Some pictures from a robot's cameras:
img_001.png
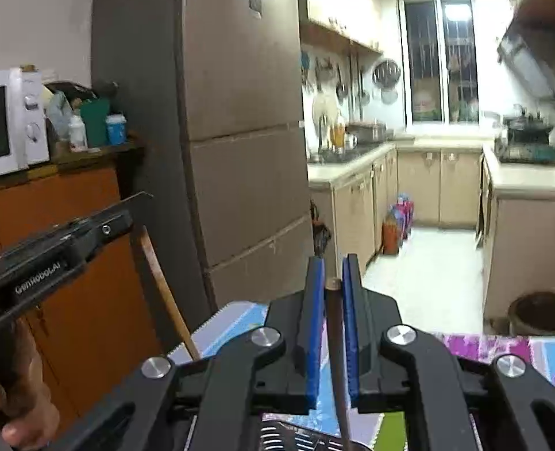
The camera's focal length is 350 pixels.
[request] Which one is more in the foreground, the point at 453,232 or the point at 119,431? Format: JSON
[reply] {"value": "point at 119,431"}
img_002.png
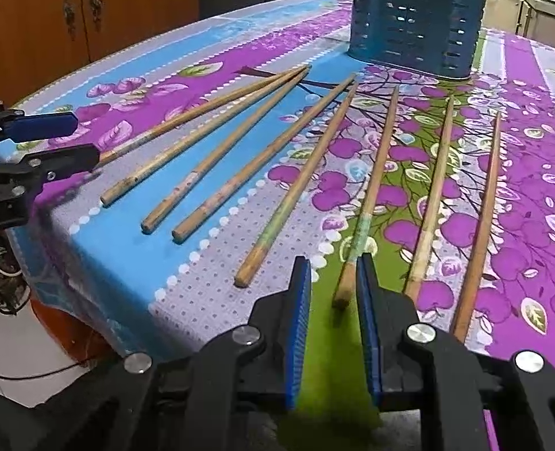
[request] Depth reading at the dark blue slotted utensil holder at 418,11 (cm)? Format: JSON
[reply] {"value_cm": 28.5}
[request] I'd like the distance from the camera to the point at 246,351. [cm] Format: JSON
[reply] {"value_cm": 7.8}
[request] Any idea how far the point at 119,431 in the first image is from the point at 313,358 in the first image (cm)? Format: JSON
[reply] {"value_cm": 4.9}
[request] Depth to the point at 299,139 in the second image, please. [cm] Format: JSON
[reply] {"value_cm": 23.9}
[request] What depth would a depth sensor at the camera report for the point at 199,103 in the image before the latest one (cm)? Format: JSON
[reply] {"value_cm": 88.0}
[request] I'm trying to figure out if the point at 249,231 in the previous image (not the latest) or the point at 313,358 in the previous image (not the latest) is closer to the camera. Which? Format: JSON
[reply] {"value": "point at 313,358 in the previous image (not the latest)"}
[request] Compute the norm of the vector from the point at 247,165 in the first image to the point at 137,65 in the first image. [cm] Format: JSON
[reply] {"value_cm": 47.4}
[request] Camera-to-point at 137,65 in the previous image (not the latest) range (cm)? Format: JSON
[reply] {"value_cm": 94.5}
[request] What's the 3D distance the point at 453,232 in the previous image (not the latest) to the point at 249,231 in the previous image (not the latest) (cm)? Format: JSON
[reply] {"value_cm": 241.7}
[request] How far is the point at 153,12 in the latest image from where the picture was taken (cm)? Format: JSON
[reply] {"value_cm": 85.0}
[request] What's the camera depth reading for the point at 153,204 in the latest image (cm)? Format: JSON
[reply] {"value_cm": 19.6}
